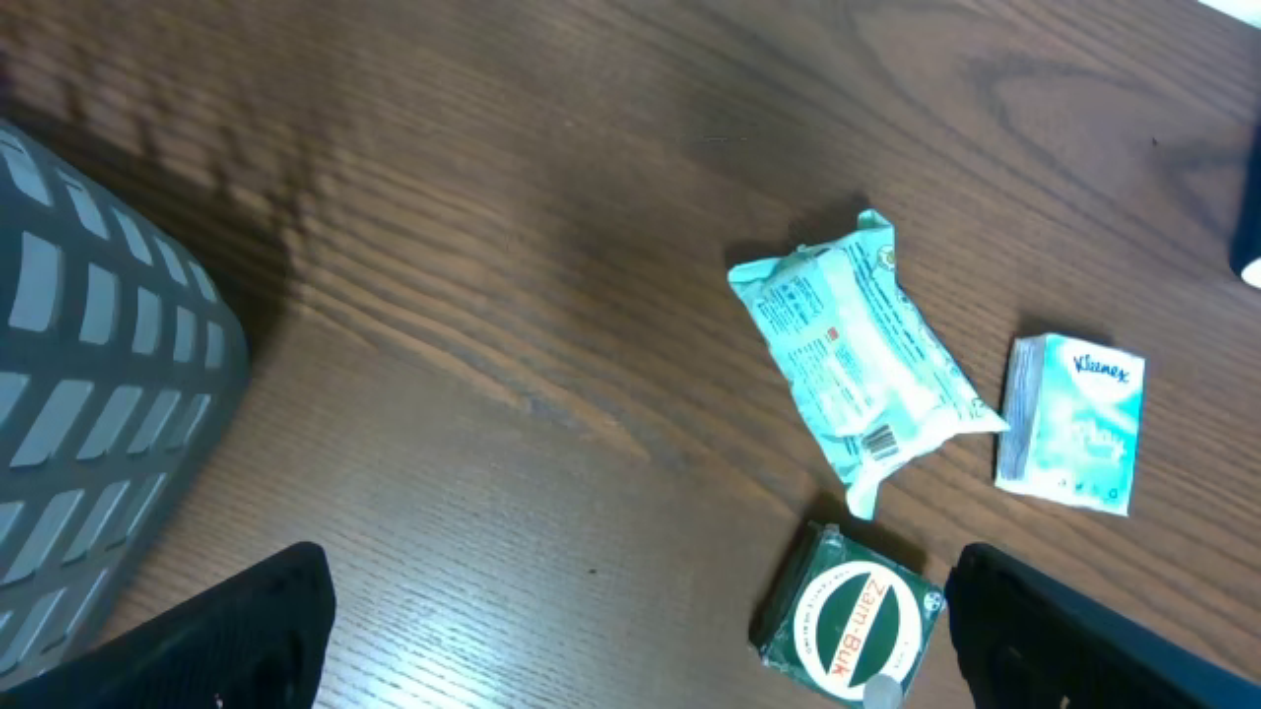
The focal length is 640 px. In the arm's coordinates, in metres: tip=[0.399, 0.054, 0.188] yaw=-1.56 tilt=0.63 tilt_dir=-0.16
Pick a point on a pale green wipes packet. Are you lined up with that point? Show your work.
Pale green wipes packet: pixel (887, 400)
Spot straight below the gripper: (580, 501)
Gap right in the image ≈ 0.128 m
Gap up in the image ≈ 0.044 m
Image right, in the arm's axes = (cos(yaw), sin(yaw)) = (cos(-1.56), sin(-1.56)) = (0.011, -1.000)
Image up, in the arm's axes = (-sin(yaw), cos(yaw)) = (1.000, 0.011)
Move = gap right × image right + gap up × image up = 0.128 × (0.011, -1.000) + 0.044 × (1.000, 0.011) = (0.045, -0.128) m
Goal = tip + move = (0.399, 0.054) + (0.045, -0.128) = (0.444, -0.074) m
Length of the move = √(0.045² + (-0.128)²) = 0.136 m
Lined up (within 0.02 m)? 0.136 ≥ 0.02, so no
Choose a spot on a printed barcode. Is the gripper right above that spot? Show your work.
Printed barcode: pixel (877, 442)
Spot straight below the gripper: (580, 501)
Gap right in the image ≈ 0.125 m
Gap up in the image ≈ 0.027 m
Image right, in the arm's axes = (cos(yaw), sin(yaw)) = (cos(-1.56), sin(-1.56)) = (0.011, -1.000)
Image up, in the arm's axes = (-sin(yaw), cos(yaw)) = (1.000, 0.011)
Move = gap right × image right + gap up × image up = 0.125 × (0.011, -1.000) + 0.027 × (1.000, 0.011) = (0.028, -0.125) m
Goal = tip + move = (0.399, 0.054) + (0.028, -0.125) = (0.427, -0.071) m
Length of the move = √(0.028² + (-0.125)²) = 0.128 m
Lined up (within 0.02 m)? 0.128 ≥ 0.02, so no
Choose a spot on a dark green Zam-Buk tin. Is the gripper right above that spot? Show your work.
Dark green Zam-Buk tin: pixel (842, 631)
Spot straight below the gripper: (580, 501)
Gap right in the image ≈ 0.109 m
Gap up in the image ≈ -0.052 m
Image right, in the arm's axes = (cos(yaw), sin(yaw)) = (cos(-1.56), sin(-1.56)) = (0.011, -1.000)
Image up, in the arm's axes = (-sin(yaw), cos(yaw)) = (1.000, 0.011)
Move = gap right × image right + gap up × image up = 0.109 × (0.011, -1.000) + (-0.052) × (1.000, 0.011) = (-0.051, -0.110) m
Goal = tip + move = (0.399, 0.054) + (-0.051, -0.110) = (0.348, -0.056) m
Length of the move = √((-0.051)² + (-0.110)²) = 0.121 m
Lined up (within 0.02 m)? 0.121 ≥ 0.02, so no
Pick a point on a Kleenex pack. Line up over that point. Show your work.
Kleenex pack: pixel (1074, 381)
Spot straight below the gripper: (580, 501)
Gap right in the image ≈ 0.221 m
Gap up in the image ≈ 0.055 m
Image right, in the arm's axes = (cos(yaw), sin(yaw)) = (cos(-1.56), sin(-1.56)) = (0.011, -1.000)
Image up, in the arm's axes = (-sin(yaw), cos(yaw)) = (1.000, 0.011)
Move = gap right × image right + gap up × image up = 0.221 × (0.011, -1.000) + 0.055 × (1.000, 0.011) = (0.057, -0.220) m
Goal = tip + move = (0.399, 0.054) + (0.057, -0.220) = (0.456, -0.166) m
Length of the move = √(0.057² + (-0.220)²) = 0.227 m
Lined up to begin with (within 0.02 m)? 0.227 ≥ 0.02, so no
